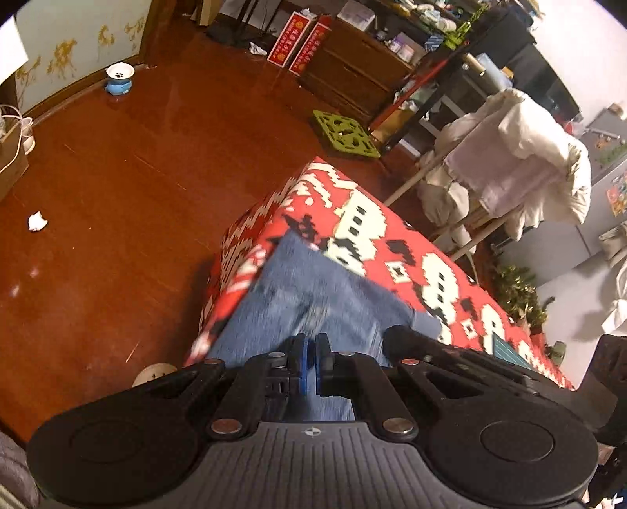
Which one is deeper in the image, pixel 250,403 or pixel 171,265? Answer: pixel 171,265
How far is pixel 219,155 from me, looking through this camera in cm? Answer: approx. 91.6 centimetres
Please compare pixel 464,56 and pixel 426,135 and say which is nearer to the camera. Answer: pixel 464,56
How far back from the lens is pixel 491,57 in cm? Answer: approx. 91.7 centimetres
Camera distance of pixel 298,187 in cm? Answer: approx. 27.6 centimetres
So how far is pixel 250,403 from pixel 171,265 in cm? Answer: approx. 70.2 centimetres
